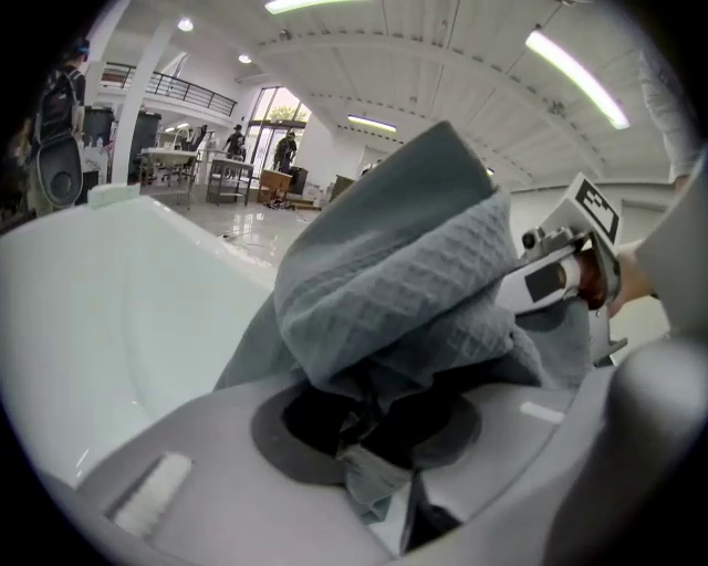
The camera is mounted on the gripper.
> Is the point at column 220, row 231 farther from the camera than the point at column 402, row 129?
no
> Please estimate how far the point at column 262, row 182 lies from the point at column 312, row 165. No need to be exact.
Somewhere around 2.4 m.
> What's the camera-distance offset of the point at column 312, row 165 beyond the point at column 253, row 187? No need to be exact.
That's about 1.6 m.
